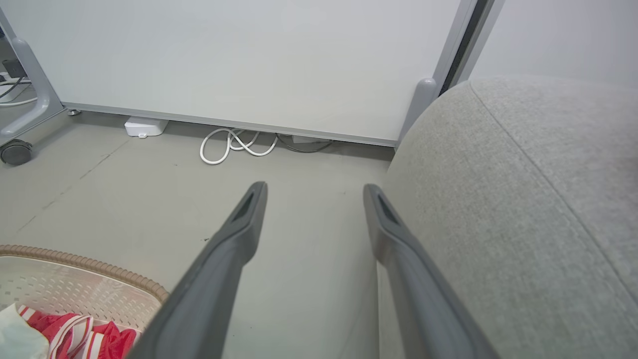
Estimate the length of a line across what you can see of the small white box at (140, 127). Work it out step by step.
True size ≈ 10.2 cm
Endpoints: (124, 125), (163, 130)
Apparent size = √((163 - 124)² + (130 - 125)²) = 39 px
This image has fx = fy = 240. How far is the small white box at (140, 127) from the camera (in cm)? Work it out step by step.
Distance = focal length · true size / apparent size = 240 · 10.2 / 39 = 62.8 cm
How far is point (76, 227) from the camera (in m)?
0.45
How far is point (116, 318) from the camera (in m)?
0.31
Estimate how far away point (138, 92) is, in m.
0.60
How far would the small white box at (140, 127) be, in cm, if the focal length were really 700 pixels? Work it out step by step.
Distance = focal length · true size / apparent size = 700 · 10.2 / 39 = 183.1 cm
